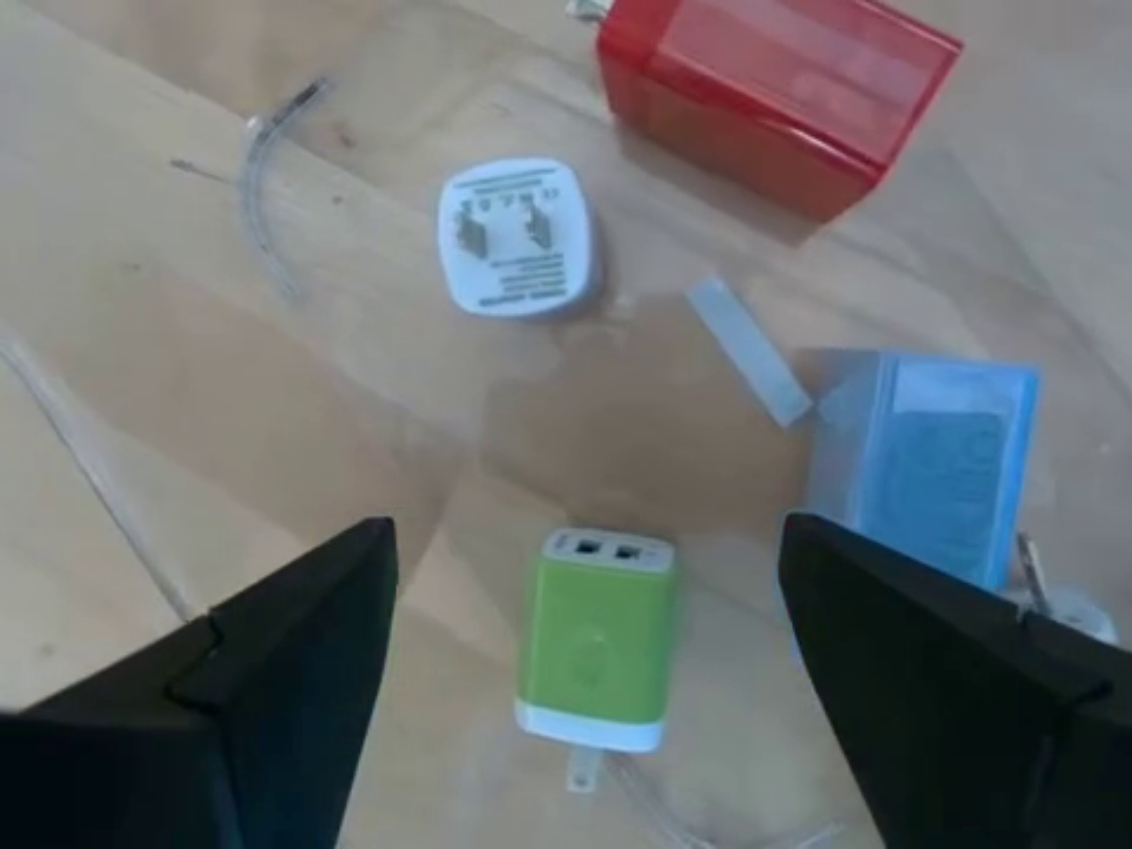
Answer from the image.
If the photo were cut vertically halfway between the white plug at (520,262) and the red block at (777,86), would the white plug be on the right or left piece?
Options: right | left
=> left
Which horizontal direction in the camera image points from the red block at (777,86) toward the white plug: right or left?
Options: right | left
=> left
